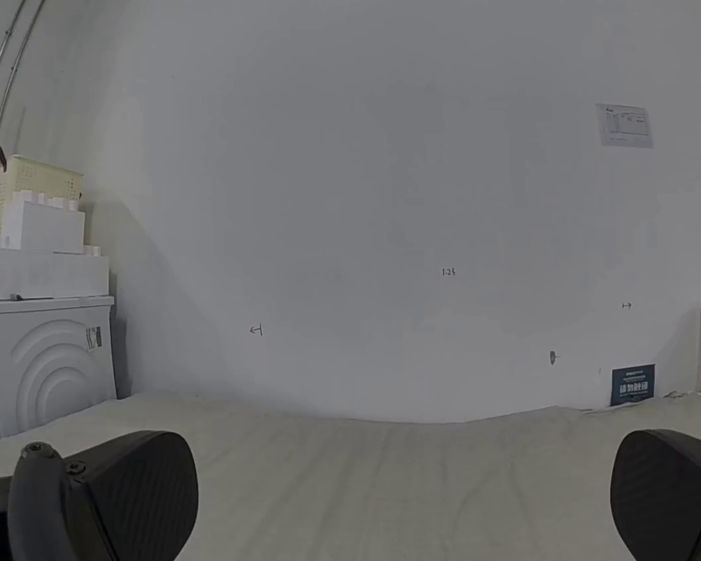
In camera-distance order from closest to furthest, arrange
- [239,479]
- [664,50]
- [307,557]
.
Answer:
[307,557], [239,479], [664,50]

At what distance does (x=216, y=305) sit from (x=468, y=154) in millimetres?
1011

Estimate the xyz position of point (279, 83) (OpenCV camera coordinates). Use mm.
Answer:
(-284, -722, 1256)

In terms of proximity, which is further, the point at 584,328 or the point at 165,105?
the point at 165,105

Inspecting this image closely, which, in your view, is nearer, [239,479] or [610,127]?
[239,479]

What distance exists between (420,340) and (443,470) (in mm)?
465

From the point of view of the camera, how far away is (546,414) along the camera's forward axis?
1.00 metres

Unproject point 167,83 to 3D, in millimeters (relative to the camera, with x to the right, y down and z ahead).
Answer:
(-826, -823, 1373)

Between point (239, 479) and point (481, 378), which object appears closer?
point (239, 479)

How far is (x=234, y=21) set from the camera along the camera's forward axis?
1.31 metres

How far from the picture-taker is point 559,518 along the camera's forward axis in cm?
49.9

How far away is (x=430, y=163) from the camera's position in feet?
3.76

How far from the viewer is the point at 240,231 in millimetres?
1285

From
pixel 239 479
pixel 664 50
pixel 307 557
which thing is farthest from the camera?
pixel 664 50

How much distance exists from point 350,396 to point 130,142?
1.39 metres

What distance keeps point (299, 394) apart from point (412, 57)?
1229mm

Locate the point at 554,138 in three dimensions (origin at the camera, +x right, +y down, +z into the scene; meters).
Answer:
(0.671, -0.469, 1.056)

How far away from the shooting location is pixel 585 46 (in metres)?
1.01

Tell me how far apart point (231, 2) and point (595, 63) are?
1.54m

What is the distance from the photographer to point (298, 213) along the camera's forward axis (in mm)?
1238

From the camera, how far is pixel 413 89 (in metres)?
1.15

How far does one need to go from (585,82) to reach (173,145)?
1.59m

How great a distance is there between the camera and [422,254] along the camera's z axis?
3.783 feet
